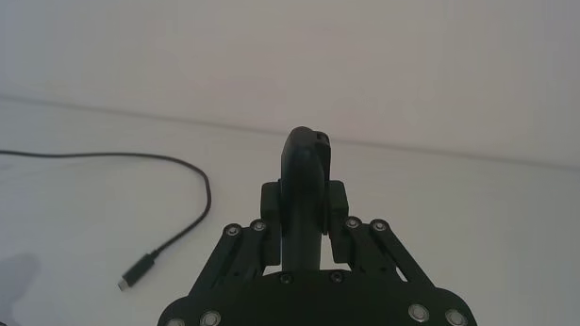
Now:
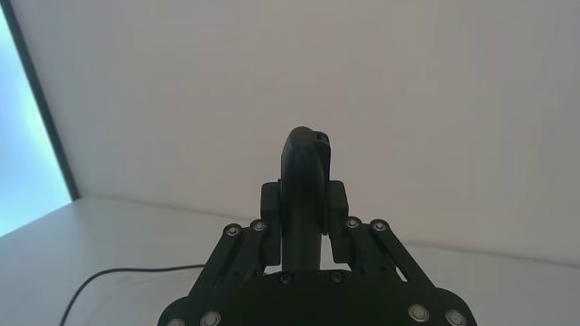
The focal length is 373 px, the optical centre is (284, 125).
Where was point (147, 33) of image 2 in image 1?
out of view
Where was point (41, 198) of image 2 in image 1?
out of view
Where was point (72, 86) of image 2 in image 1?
out of view
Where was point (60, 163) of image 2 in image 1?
out of view
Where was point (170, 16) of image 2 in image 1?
out of view
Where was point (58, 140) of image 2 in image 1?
out of view
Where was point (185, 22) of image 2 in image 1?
out of view
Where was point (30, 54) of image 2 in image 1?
out of view
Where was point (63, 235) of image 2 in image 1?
out of view
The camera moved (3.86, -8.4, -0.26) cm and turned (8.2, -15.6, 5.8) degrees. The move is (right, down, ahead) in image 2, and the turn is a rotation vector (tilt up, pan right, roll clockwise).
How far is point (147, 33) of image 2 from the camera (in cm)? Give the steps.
In image 1: out of view, so can't triangulate
Estimated depth: about 62.7 cm
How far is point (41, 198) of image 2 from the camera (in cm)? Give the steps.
In image 1: out of view, so can't triangulate
Estimated depth: about 91.5 cm
